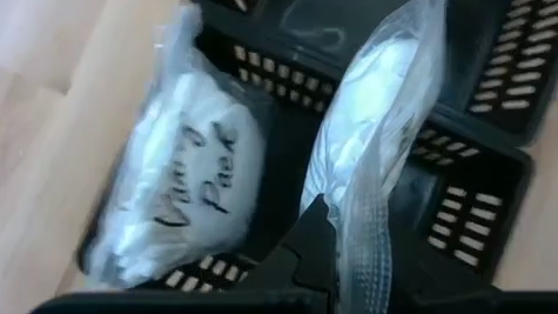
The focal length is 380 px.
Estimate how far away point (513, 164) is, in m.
0.154
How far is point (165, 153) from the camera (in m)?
0.133
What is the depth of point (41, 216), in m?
0.198
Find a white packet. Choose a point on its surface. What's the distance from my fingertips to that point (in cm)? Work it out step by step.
Where the fingertips would meet: pixel (342, 212), depth ≈ 11.0 cm
White packet: pixel (182, 199), depth ≈ 13.4 cm
Ahead = object depth - fingertip depth = 13.4 - 11.0 = 2.4 cm
Right of the fingertips ≈ -5.4 cm
Down from the fingertips ≈ 0.0 cm
Distance = sqrt(ahead^2 + right^2 + down^2) = sqrt(2.4^2 + (-5.4)^2 + 0.0^2) = 5.9 cm
